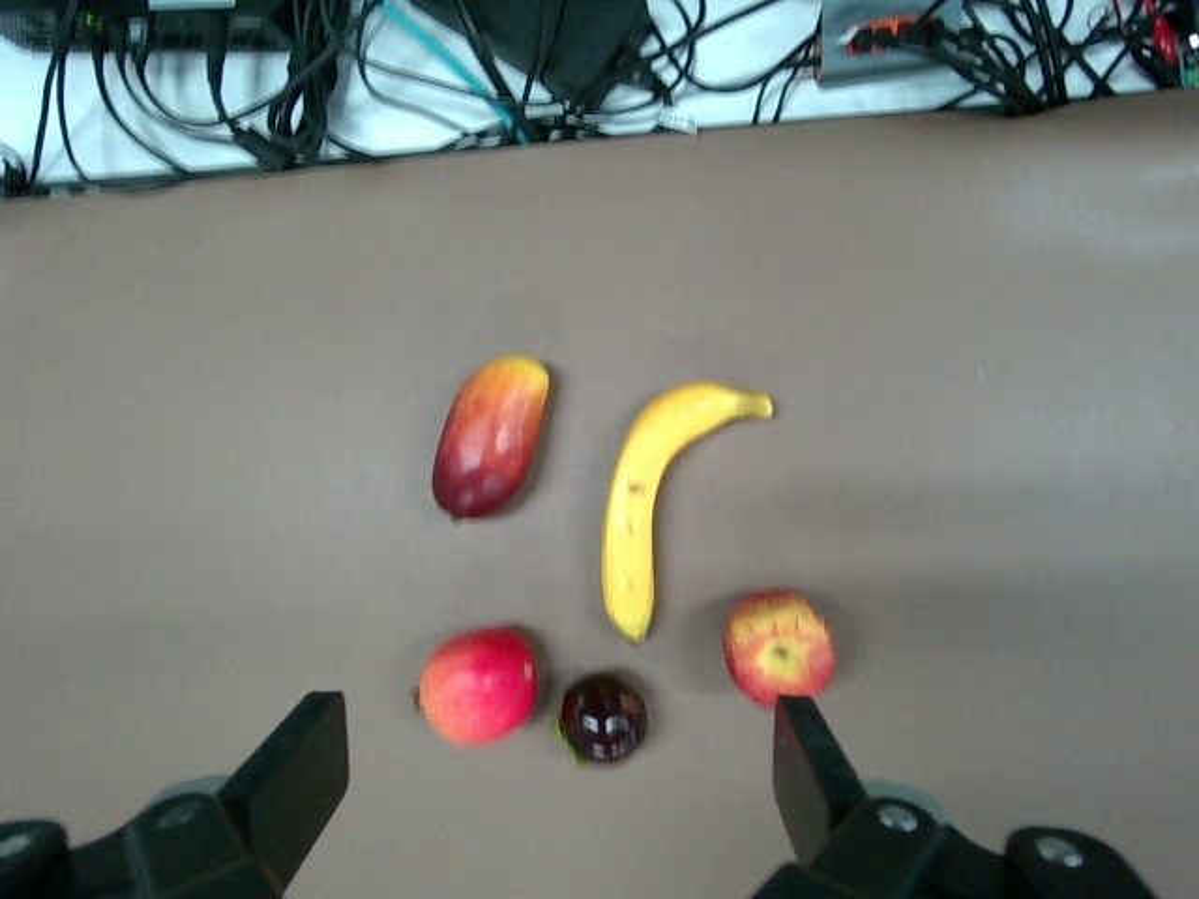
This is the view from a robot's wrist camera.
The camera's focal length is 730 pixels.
<question>will need to grip the small dark round fruit, how wide is it
Measure in cm.</question>
<answer>About 5.8 cm.</answer>
<question>At what distance from the camera does the banana appear? Measure in cm.</question>
<answer>About 49.2 cm.</answer>
